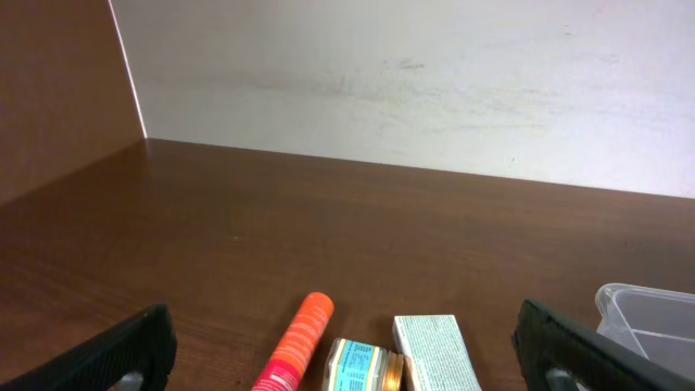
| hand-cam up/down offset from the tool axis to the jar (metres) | 0.137 down |
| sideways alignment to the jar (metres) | 0.010 to the right |
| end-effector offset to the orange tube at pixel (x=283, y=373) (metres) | 0.044 to the left, 0.142 down, 0.092 forward |
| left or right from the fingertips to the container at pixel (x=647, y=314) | right |
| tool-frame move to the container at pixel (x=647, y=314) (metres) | 0.238 to the right, 0.134 down, 0.138 forward |
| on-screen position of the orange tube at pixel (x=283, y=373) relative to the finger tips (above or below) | below |
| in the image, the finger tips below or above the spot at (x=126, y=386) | above |
